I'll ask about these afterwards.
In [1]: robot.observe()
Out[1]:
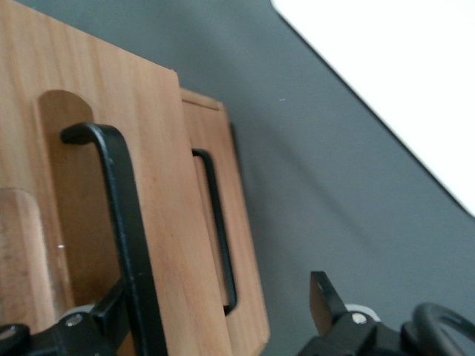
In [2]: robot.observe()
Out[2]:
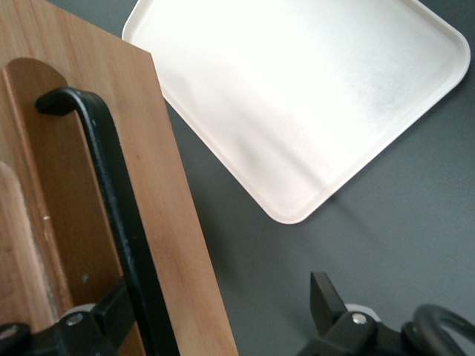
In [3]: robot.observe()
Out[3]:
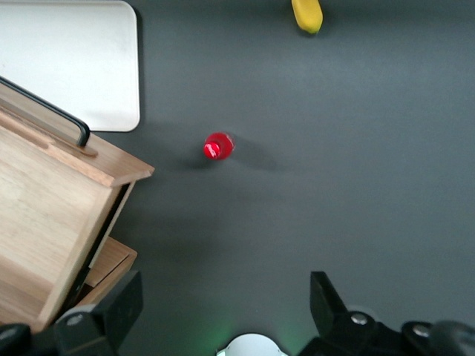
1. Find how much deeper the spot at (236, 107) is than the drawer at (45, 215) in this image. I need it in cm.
21.4 cm.
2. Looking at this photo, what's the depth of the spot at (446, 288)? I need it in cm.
67.7 cm.
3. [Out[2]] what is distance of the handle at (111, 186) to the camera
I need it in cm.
11.5 cm.
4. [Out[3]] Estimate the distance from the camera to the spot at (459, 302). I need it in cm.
68.2 cm.
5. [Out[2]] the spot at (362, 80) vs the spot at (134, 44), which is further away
The spot at (134, 44).
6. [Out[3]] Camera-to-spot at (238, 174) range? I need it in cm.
65.0 cm.
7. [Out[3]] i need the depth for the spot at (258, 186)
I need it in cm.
65.3 cm.
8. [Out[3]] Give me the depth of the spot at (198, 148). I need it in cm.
64.4 cm.
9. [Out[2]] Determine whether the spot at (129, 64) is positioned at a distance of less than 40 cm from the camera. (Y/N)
Y.
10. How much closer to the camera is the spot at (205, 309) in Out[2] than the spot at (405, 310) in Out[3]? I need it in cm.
49.0 cm.
